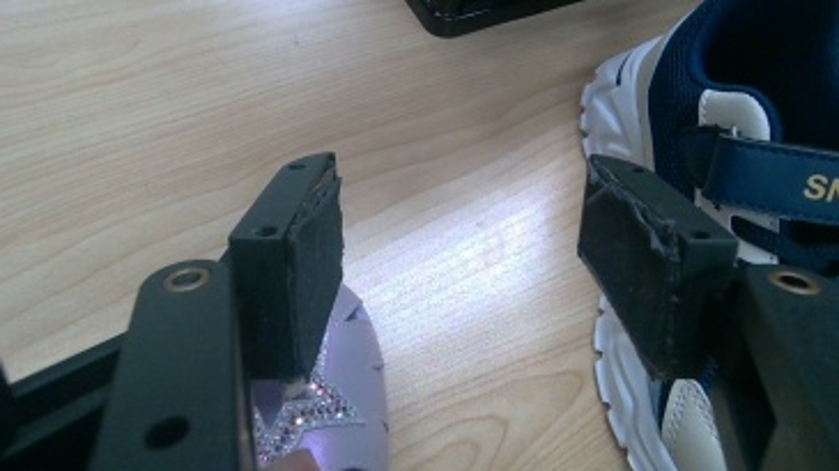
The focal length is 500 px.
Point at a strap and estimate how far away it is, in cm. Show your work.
Pixel: (789, 182)
Endpoints: (790, 216), (800, 148)
Apparent size = sqrt((800 - 790)^2 + (216 - 148)^2) = 69 px
Physical size: about 2.0 cm
Depth = focal length * physical size / apparent size = 500 * 2.0 / 69 = 14.5 cm
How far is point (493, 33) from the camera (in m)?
0.28
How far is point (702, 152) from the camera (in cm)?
16.1
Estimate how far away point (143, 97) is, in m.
0.23
